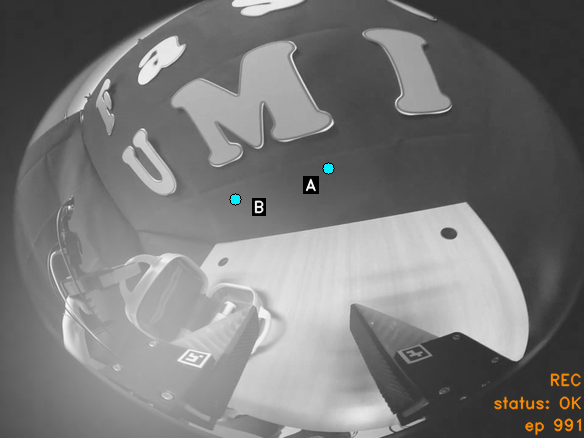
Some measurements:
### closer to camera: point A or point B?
Point A

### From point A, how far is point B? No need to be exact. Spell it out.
Thirty-two centimetres

